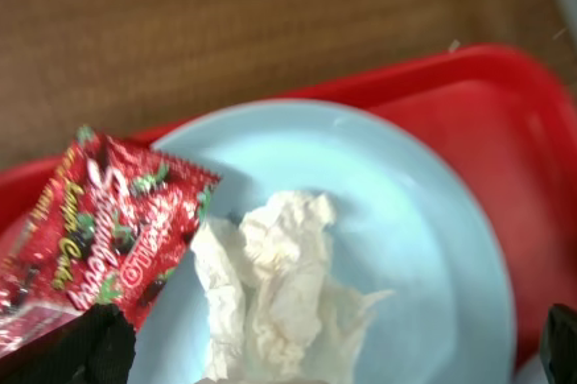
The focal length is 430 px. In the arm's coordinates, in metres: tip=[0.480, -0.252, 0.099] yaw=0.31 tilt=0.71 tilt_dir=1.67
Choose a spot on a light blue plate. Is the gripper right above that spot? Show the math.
Light blue plate: pixel (417, 248)
Going straight down, the gripper lands at: (298, 304)
Offset right in the image: about 0.055 m
Offset up in the image: about 0.024 m
Image right, in the arm's axes = (cos(yaw), sin(yaw)) = (cos(0.31), sin(0.31)) = (0.952, 0.305)
Image up, in the arm's axes = (-sin(yaw), cos(yaw)) = (-0.305, 0.952)
Move = offset right * image right + offset up * image up = 0.055 * (0.952, 0.305) + 0.024 * (-0.305, 0.952) = (0.045, 0.040) m
Goal = tip + move = (0.480, -0.252) + (0.045, 0.040) = (0.525, -0.212) m
Distance to move = sqrt(0.045^2 + 0.040^2) = 0.060 m
Lined up (within 0.02 m)? 0.060 >= 0.02, so no
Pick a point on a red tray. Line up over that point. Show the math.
Red tray: pixel (475, 99)
Going straight down, the gripper lands at: (298, 304)
Offset right in the image: about 0.093 m
Offset up in the image: about 0.105 m
Image right, in the arm's axes = (cos(yaw), sin(yaw)) = (cos(0.31), sin(0.31)) = (0.952, 0.305)
Image up, in the arm's axes = (-sin(yaw), cos(yaw)) = (-0.305, 0.952)
Move = offset right * image right + offset up * image up = 0.093 * (0.952, 0.305) + 0.105 * (-0.305, 0.952) = (0.057, 0.128) m
Goal = tip + move = (0.480, -0.252) + (0.057, 0.128) = (0.537, -0.124) m
Distance to move = sqrt(0.057^2 + 0.128^2) = 0.140 m
Lined up already (within 0.02 m)? 0.140 >= 0.02, so no
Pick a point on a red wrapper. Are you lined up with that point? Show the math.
Red wrapper: pixel (97, 252)
Going straight down, the gripper lands at: (298, 304)
Offset right in the image: about -0.076 m
Offset up in the image: about 0.019 m
Image right, in the arm's axes = (cos(yaw), sin(yaw)) = (cos(0.31), sin(0.31)) = (0.952, 0.305)
Image up, in the arm's axes = (-sin(yaw), cos(yaw)) = (-0.305, 0.952)
Move = offset right * image right + offset up * image up = -0.076 * (0.952, 0.305) + 0.019 * (-0.305, 0.952) = (-0.078, -0.005) m
Goal = tip + move = (0.480, -0.252) + (-0.078, -0.005) = (0.402, -0.257) m
Distance to move = sqrt((-0.078)^2 + (-0.005)^2) = 0.078 m
Lined up (within 0.02 m)? 0.078 >= 0.02, so no
